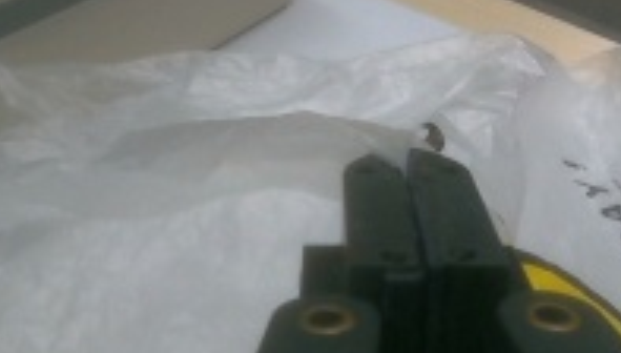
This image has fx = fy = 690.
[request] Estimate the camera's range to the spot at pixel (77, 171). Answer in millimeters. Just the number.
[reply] 304
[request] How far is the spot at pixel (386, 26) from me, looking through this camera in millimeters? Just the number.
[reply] 439
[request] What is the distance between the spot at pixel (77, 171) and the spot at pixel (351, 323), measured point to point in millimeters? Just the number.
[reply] 257
